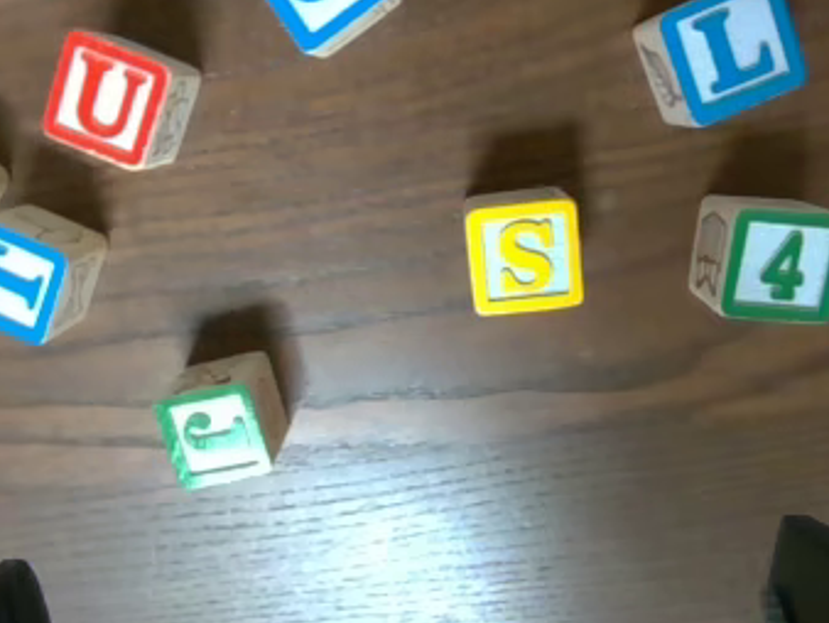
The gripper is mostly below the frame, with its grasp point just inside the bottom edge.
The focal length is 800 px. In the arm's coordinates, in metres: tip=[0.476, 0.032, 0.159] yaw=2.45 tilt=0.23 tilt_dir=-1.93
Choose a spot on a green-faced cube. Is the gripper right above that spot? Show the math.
Green-faced cube: at (771, 241)
Spot straight below the gripper: (421, 313)
Error right in the image ≈ 0.094 m
Error up in the image ≈ 0.029 m
Image right, in the arm's axes = (cos(yaw), sin(yaw)) = (cos(2.45), sin(2.45)) = (-0.770, 0.638)
Image up, in the arm's axes = (-sin(yaw), cos(yaw)) = (-0.638, -0.770)
Move = error right · image right + error up · image up = 0.094 · (-0.770, 0.638) + 0.029 · (-0.638, -0.770) = (-0.091, 0.038) m
Goal = tip + move = (0.476, 0.032) + (-0.091, 0.038) = (0.385, 0.070) m
Distance to move = √((-0.091)² + 0.038²) = 0.099 m
Lined up (within 0.02 m)? 0.099 ≥ 0.02, so no
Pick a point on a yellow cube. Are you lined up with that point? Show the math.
Yellow cube: at (521, 226)
Spot straight below the gripper: (421, 313)
Error right in the image ≈ 0.027 m
Error up in the image ≈ 0.032 m
Image right, in the arm's axes = (cos(yaw), sin(yaw)) = (cos(2.45), sin(2.45)) = (-0.770, 0.638)
Image up, in the arm's axes = (-sin(yaw), cos(yaw)) = (-0.638, -0.770)
Move = error right · image right + error up · image up = 0.027 · (-0.770, 0.638) + 0.032 · (-0.638, -0.770) = (-0.041, -0.007) m
Goal = tip + move = (0.476, 0.032) + (-0.041, -0.007) = (0.435, 0.025) m
Distance to move = √((-0.041)² + (-0.007)²) = 0.042 m
Lined up (within 0.02 m)? 0.042 ≥ 0.02, so no
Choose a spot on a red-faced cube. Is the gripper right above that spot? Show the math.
Red-faced cube: at (123, 94)
Spot straight below the gripper: (421, 313)
Error right in the image ≈ -0.081 m
Error up in the image ≈ 0.067 m
Image right, in the arm's axes = (cos(yaw), sin(yaw)) = (cos(2.45), sin(2.45)) = (-0.770, 0.638)
Image up, in the arm's axes = (-sin(yaw), cos(yaw)) = (-0.638, -0.770)
Move = error right · image right + error up · image up = -0.081 · (-0.770, 0.638) + 0.067 · (-0.638, -0.770) = (0.020, -0.103) m
Goal = tip + move = (0.476, 0.032) + (0.020, -0.103) = (0.496, -0.071) m
Distance to move = √(0.020² + (-0.103)²) = 0.105 m
Lined up (within 0.02 m)? 0.105 ≥ 0.02, so no
